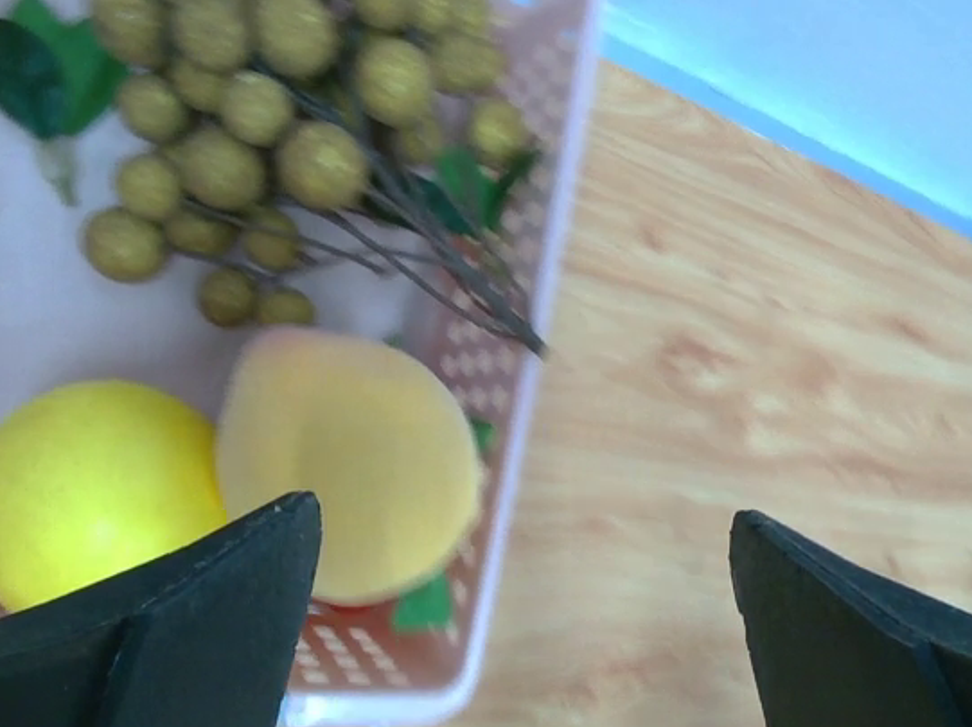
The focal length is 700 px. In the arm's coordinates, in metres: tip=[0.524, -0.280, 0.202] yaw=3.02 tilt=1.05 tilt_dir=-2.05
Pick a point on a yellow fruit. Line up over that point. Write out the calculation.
Yellow fruit: at (92, 485)
Going straight down, the gripper lands at: (416, 506)
Gap right in the image ≈ -0.080 m
Gap up in the image ≈ 0.004 m
Image right, in the arm's axes = (cos(yaw), sin(yaw)) = (cos(3.02), sin(3.02)) = (-0.993, 0.121)
Image up, in the arm's axes = (-sin(yaw), cos(yaw)) = (-0.121, -0.993)
Move = gap right × image right + gap up × image up = -0.080 × (-0.993, 0.121) + 0.004 × (-0.121, -0.993) = (0.079, -0.014) m
New position = tip + move = (0.524, -0.280) + (0.079, -0.014) = (0.603, -0.294) m
Length of the move = √(0.079² + (-0.014)²) = 0.080 m
Lined up before moving (within 0.02 m)? 0.080 ≥ 0.02, so no
